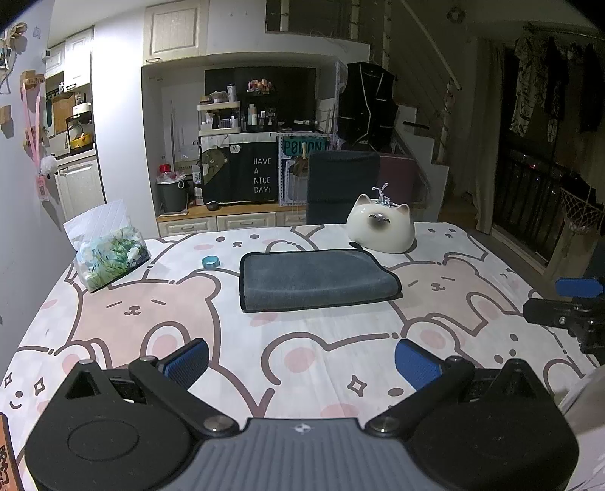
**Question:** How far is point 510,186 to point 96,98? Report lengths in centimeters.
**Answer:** 392

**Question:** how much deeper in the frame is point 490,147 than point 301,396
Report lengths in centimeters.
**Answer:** 196

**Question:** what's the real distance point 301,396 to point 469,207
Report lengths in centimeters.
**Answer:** 320

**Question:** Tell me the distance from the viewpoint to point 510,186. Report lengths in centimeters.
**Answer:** 232

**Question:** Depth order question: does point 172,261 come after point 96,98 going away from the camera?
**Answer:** no

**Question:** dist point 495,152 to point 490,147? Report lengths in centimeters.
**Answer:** 9

